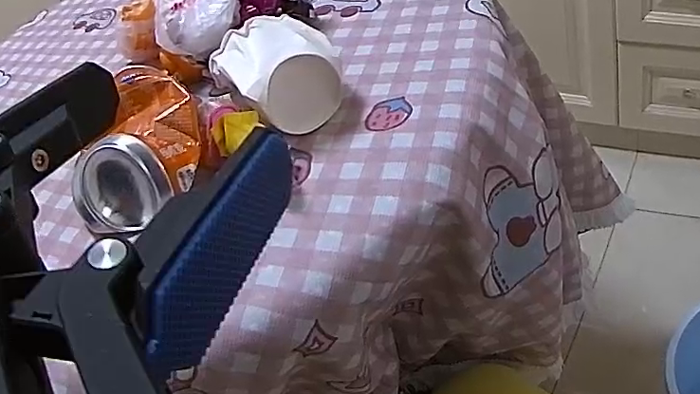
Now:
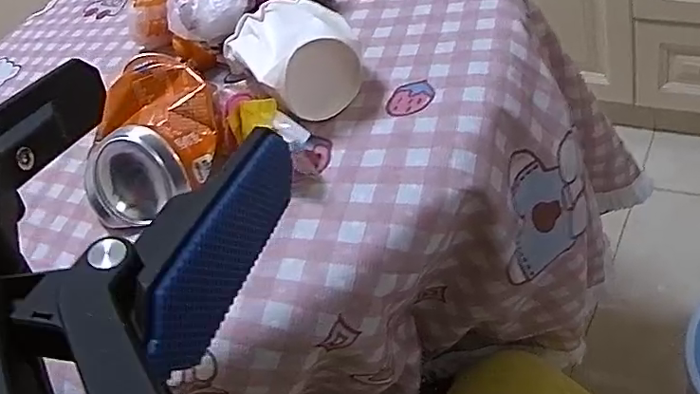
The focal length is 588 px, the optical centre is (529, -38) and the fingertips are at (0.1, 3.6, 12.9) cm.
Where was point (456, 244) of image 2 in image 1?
[432, 256]
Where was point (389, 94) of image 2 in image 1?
[368, 110]
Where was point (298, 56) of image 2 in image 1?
[280, 71]
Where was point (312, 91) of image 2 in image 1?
[293, 106]
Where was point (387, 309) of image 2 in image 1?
[363, 318]
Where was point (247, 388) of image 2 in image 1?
[226, 390]
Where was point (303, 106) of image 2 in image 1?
[285, 120]
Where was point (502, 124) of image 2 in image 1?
[477, 141]
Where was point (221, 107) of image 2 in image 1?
[205, 119]
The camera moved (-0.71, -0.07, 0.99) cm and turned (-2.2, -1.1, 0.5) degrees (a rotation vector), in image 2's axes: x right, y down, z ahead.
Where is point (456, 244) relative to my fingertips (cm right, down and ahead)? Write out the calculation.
Same point in image 1: (432, 256)
Lens distortion: too large to triangulate
Depth by eye: about 27.5 cm
Right of the camera: about -3.7 cm
Down from the camera: about 14.5 cm
Offset = (right, down, depth) - fingertips = (-3.7, 14.5, 27.5) - (0.1, 3.6, 12.9) = (-3.8, 10.9, 14.6) cm
If I closed now, would that point be between the fingertips? no
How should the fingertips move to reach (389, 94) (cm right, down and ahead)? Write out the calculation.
Same point in image 1: (368, 110)
Lens distortion: small
With the camera's turn undone = (368, 110) rotated by (2.2, 1.1, -0.5) degrees = (383, 87)
Disparity in y = 87 - 94 = -7 px, too small to triangulate
Depth by eye: about 32.8 cm
Right of the camera: about -8.1 cm
Down from the camera: about 7.7 cm
Offset = (right, down, depth) - fingertips = (-8.1, 7.7, 32.8) - (0.1, 3.6, 12.9) = (-8.2, 4.1, 19.9) cm
If I closed now, would that point be between the fingertips? no
